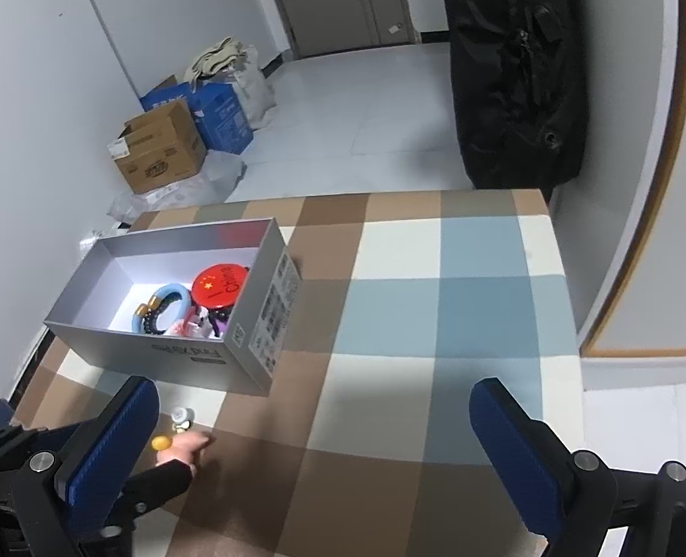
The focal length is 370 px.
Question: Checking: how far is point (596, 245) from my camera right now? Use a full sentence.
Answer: Looking through the camera, point (596, 245) is about 0.372 metres away.

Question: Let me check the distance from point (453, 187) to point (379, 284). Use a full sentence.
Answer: The distance separating point (453, 187) and point (379, 284) is roughly 0.810 metres.

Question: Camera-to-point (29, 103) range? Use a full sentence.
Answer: The distance between the lens and point (29, 103) is 0.706 metres.

